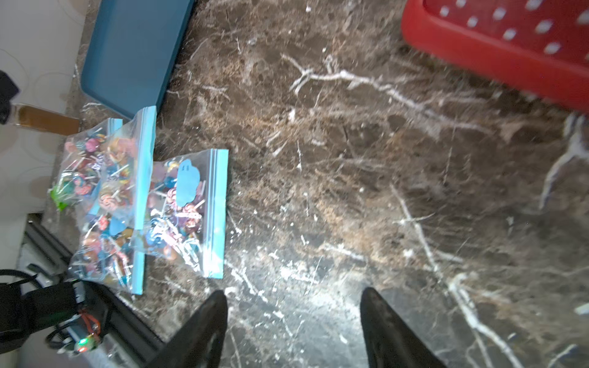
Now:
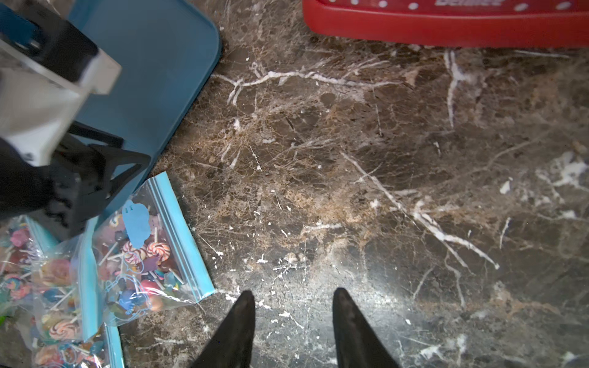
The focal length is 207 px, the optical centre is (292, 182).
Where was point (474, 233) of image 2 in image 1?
[517, 338]
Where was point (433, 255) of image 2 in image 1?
[456, 337]
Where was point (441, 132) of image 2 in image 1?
[522, 209]
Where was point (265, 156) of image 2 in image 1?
[309, 157]
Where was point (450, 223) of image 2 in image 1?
[491, 314]
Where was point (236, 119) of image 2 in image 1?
[293, 109]
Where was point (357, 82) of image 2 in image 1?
[437, 113]
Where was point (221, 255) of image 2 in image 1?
[239, 233]
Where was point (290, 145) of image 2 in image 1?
[338, 156]
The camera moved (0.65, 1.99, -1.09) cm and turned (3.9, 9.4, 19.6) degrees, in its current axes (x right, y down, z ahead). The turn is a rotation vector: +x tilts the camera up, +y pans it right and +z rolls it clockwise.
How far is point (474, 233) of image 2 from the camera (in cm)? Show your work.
Match in image 1: (517, 338)
Lens distortion: small, but non-square pixels can throw off triangulation
Depth by eye: about 19.3 cm
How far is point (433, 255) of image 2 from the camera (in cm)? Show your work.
Match in image 1: (456, 337)
Lens distortion: small, but non-square pixels can throw off triangulation
Depth by eye: about 20.1 cm
